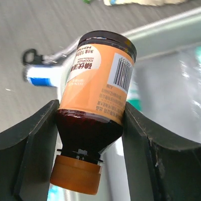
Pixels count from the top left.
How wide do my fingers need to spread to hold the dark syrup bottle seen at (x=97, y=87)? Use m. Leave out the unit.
0.040
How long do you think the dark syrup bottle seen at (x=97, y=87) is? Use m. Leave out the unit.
0.101
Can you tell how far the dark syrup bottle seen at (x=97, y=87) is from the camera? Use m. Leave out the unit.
0.121
